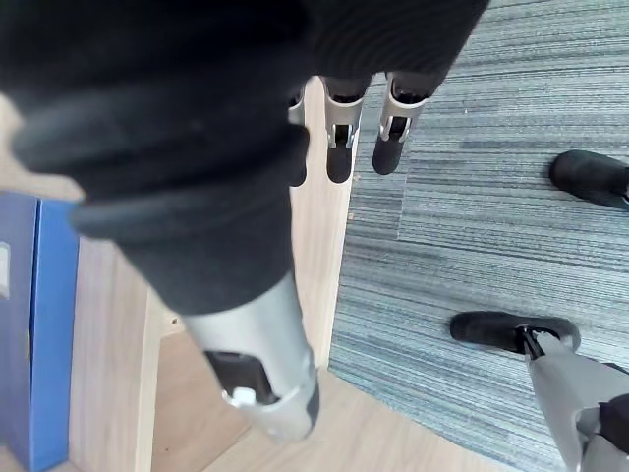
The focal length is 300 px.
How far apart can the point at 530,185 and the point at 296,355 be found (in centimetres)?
59.9

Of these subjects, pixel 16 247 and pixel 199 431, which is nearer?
pixel 16 247

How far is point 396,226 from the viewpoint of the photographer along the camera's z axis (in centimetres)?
61.4

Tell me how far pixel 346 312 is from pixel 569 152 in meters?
0.487

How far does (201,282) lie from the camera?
5.3 cm

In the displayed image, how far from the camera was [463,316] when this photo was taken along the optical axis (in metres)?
0.550

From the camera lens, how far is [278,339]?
0.064 m

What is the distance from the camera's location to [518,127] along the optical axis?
1.679 ft

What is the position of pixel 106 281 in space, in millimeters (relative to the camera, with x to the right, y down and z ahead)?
(-208, 36, 312)

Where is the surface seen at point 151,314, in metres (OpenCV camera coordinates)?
(-0.149, 0.065, 0.288)

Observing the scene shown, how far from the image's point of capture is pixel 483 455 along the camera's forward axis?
0.549 meters

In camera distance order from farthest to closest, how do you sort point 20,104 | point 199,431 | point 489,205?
point 489,205 → point 199,431 → point 20,104

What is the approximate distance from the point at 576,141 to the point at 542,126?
0.056m

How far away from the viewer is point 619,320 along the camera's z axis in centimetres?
45.5

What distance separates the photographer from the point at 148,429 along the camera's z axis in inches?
11.98

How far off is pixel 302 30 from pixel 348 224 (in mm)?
621

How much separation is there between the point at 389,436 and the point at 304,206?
45.8 cm

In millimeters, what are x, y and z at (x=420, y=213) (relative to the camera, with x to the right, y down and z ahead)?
(229, -67, 592)

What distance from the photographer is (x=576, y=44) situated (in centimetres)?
46.8

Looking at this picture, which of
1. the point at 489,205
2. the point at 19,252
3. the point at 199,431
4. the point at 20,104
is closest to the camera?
the point at 20,104

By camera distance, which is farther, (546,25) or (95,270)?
(546,25)

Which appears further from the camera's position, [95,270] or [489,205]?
[489,205]

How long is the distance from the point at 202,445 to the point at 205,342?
1.403 ft
